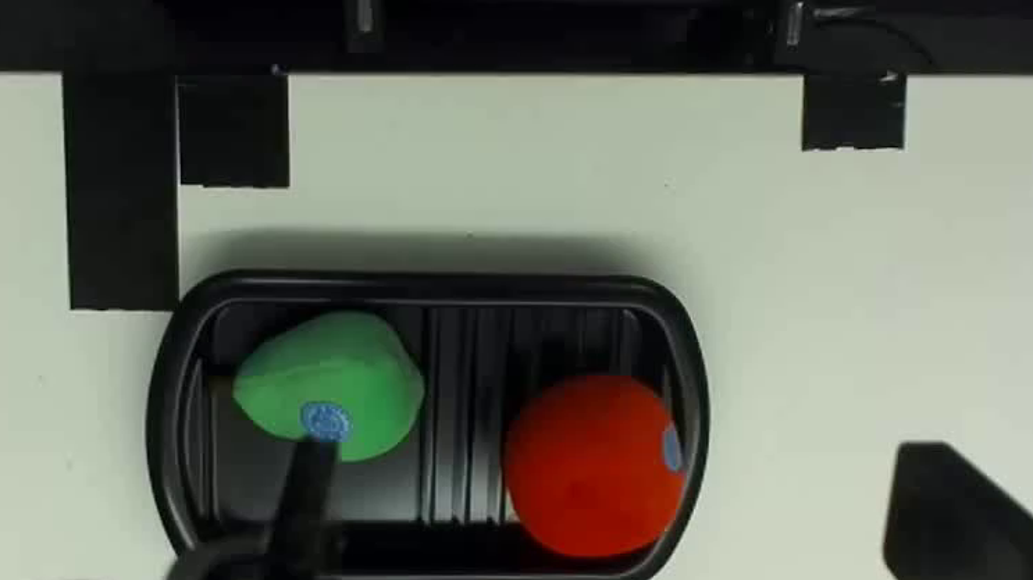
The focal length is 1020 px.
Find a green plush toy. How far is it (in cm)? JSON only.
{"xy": [331, 388], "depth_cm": 42.8}
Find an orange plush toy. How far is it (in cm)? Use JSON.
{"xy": [591, 458], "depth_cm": 42.4}
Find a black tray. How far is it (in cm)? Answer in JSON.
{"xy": [503, 333], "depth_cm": 48.4}
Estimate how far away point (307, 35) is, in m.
0.520
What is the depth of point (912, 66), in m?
0.481
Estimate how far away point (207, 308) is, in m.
0.455
